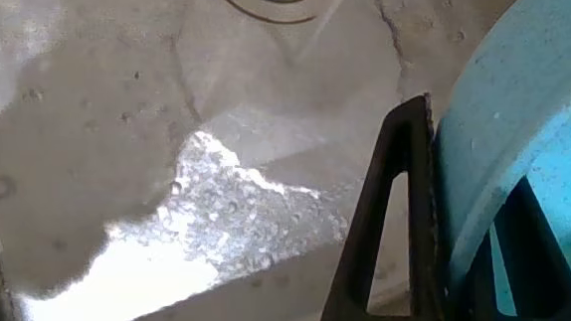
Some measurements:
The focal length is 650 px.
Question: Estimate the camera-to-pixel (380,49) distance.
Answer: About 48.7 cm

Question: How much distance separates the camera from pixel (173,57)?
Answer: About 44.8 cm

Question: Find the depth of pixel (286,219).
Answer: About 45.1 cm

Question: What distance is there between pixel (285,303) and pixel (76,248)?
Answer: About 13.5 cm

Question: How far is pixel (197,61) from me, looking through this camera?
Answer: About 45.2 cm

